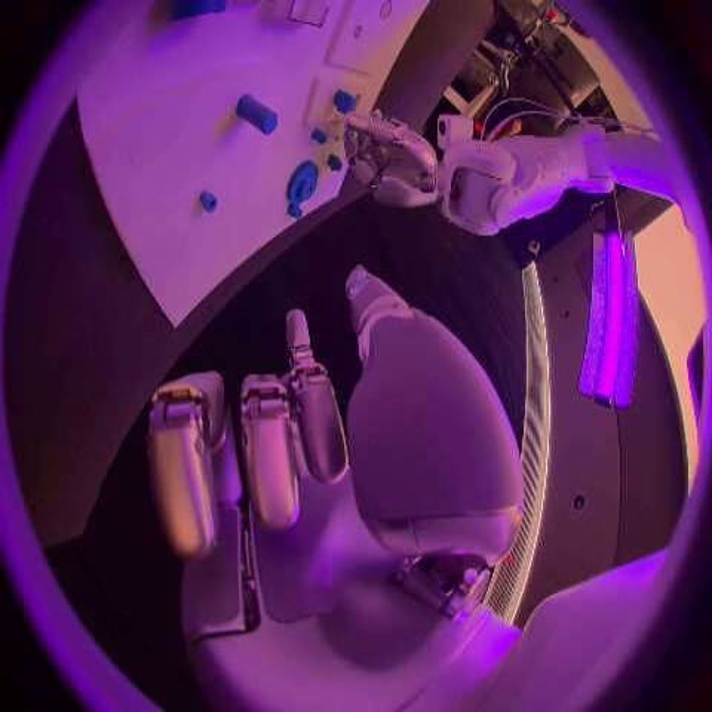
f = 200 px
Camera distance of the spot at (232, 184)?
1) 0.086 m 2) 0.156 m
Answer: 2
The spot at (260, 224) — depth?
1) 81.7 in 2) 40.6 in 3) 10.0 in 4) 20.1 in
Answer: 3
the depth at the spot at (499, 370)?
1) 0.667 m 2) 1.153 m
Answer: 2
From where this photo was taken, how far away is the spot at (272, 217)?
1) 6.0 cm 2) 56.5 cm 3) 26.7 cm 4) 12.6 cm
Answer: 3
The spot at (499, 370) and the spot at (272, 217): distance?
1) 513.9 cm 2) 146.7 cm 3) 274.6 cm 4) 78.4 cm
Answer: 2
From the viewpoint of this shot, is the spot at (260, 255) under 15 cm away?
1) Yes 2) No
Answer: 2
